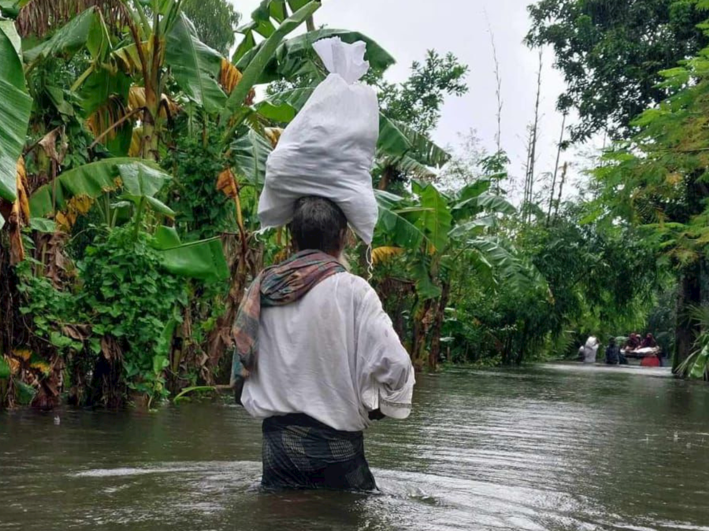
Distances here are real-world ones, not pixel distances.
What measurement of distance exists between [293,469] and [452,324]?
25.7 metres

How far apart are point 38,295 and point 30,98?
267cm

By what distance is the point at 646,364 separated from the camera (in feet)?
124

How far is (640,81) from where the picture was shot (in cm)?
2850

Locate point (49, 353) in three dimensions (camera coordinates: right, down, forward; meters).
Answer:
(-2.78, 0.81, 9.66)

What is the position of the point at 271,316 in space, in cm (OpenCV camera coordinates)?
(-33, 21, 425)

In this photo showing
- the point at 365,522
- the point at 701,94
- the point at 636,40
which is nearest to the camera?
the point at 365,522

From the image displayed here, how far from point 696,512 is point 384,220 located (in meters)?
10.3

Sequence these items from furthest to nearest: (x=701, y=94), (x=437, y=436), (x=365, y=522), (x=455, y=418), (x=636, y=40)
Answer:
1. (x=636, y=40)
2. (x=701, y=94)
3. (x=455, y=418)
4. (x=437, y=436)
5. (x=365, y=522)

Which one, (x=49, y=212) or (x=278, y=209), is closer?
(x=278, y=209)

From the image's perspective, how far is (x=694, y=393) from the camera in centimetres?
1868

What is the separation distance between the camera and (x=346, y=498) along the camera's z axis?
14.1 feet

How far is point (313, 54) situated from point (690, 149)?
223 inches

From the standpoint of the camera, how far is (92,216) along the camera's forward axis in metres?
14.2

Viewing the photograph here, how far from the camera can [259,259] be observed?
12.0 meters

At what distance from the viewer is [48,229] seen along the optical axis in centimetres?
955

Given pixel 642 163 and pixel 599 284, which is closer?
pixel 642 163

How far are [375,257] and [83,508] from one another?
17325 mm

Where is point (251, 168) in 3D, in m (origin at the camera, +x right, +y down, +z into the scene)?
(-1.09, -1.02, 11.21)

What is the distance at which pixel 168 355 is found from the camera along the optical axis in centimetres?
1124

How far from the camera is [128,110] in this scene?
12217 millimetres

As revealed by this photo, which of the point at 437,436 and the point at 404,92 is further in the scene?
the point at 404,92

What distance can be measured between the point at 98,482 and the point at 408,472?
1.87 metres
